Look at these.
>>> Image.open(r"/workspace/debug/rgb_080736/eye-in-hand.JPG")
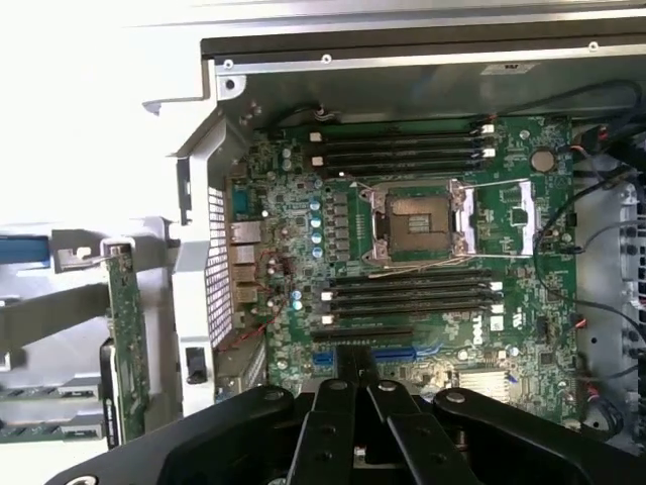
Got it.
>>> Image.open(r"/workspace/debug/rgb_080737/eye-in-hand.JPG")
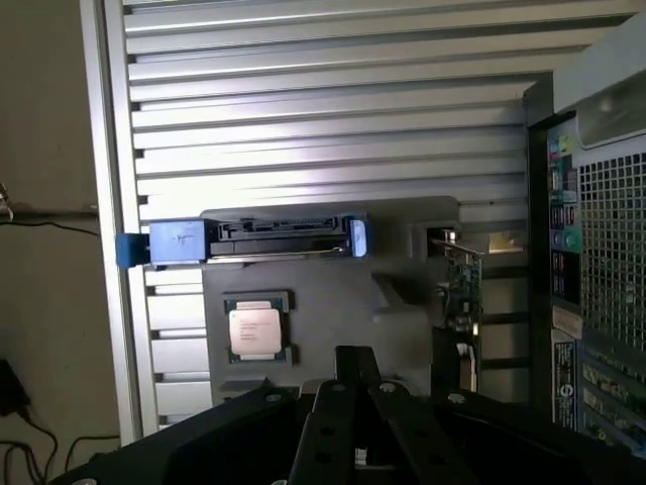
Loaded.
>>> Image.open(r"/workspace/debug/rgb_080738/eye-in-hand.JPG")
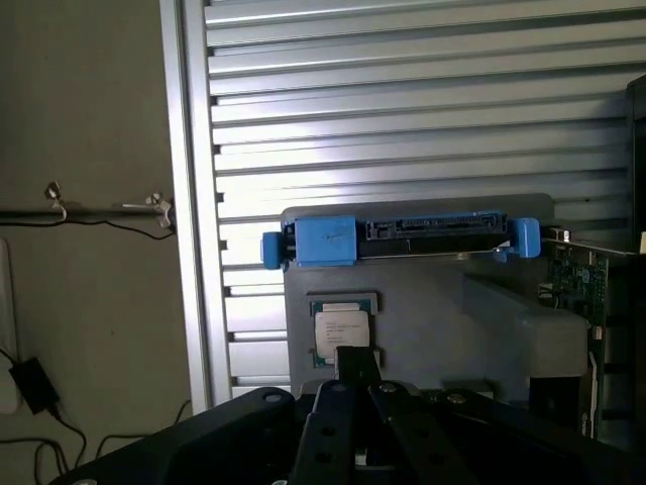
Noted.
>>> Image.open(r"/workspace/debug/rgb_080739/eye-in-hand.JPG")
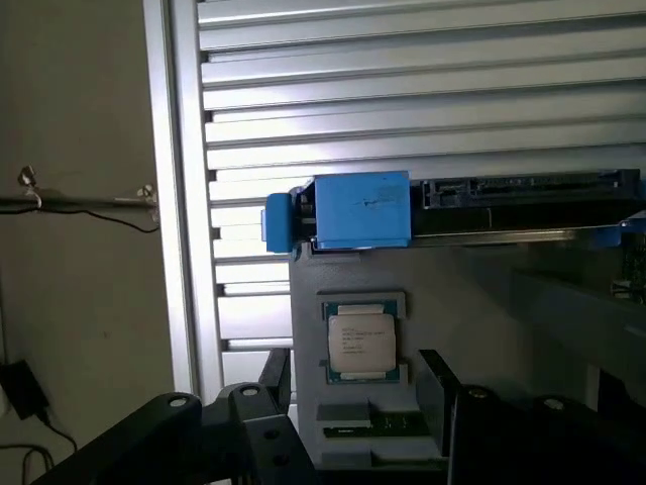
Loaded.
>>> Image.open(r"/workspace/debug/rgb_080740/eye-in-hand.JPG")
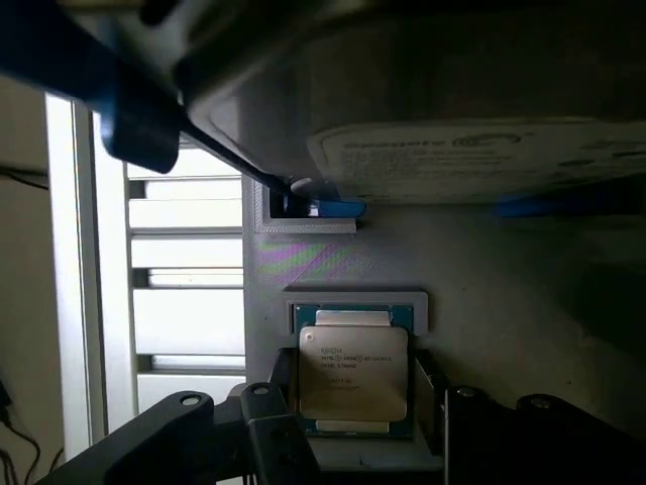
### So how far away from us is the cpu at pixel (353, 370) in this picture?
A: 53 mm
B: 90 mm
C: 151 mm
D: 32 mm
C: 151 mm

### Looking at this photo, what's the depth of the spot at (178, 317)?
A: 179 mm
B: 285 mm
A: 179 mm

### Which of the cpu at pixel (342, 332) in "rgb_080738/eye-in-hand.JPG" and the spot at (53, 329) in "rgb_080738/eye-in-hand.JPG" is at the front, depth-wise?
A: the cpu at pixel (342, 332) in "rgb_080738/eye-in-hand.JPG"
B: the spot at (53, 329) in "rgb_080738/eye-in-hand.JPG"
A: the cpu at pixel (342, 332) in "rgb_080738/eye-in-hand.JPG"

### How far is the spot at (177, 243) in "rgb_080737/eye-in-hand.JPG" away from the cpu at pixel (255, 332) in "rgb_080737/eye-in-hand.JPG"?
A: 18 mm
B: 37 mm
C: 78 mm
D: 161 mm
D: 161 mm

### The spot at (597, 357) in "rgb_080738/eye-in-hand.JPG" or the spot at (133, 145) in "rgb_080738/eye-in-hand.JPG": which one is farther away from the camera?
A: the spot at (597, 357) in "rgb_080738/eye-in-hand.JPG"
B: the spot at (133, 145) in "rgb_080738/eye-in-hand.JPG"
B: the spot at (133, 145) in "rgb_080738/eye-in-hand.JPG"

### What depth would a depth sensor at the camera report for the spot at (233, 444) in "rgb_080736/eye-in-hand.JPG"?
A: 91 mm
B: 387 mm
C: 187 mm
A: 91 mm

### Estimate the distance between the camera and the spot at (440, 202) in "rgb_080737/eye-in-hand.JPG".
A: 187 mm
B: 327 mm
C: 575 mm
B: 327 mm

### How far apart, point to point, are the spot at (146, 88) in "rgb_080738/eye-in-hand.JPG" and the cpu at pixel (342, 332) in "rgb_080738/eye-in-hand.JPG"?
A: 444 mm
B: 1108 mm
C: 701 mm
B: 1108 mm

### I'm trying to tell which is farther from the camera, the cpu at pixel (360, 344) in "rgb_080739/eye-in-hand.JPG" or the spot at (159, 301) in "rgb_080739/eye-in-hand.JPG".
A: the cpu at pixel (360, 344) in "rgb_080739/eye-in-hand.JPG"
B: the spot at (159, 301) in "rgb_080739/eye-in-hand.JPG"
B: the spot at (159, 301) in "rgb_080739/eye-in-hand.JPG"

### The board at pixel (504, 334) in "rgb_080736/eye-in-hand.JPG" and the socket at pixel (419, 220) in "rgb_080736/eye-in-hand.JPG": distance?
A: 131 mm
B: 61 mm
A: 131 mm

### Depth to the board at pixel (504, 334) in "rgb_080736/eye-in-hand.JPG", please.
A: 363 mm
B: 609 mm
A: 363 mm

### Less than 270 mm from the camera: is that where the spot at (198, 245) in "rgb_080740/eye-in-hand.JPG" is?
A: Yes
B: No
A: Yes

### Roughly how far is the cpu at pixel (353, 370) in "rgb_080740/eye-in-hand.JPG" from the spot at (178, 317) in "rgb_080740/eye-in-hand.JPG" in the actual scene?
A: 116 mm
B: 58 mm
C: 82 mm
C: 82 mm

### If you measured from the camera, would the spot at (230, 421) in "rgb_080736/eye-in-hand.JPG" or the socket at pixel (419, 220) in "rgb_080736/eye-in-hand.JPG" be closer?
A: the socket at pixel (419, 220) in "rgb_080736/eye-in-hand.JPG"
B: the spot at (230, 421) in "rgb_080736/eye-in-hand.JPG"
B: the spot at (230, 421) in "rgb_080736/eye-in-hand.JPG"

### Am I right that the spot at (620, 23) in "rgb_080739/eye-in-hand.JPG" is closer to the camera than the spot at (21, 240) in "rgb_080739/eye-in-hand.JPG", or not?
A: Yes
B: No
A: Yes

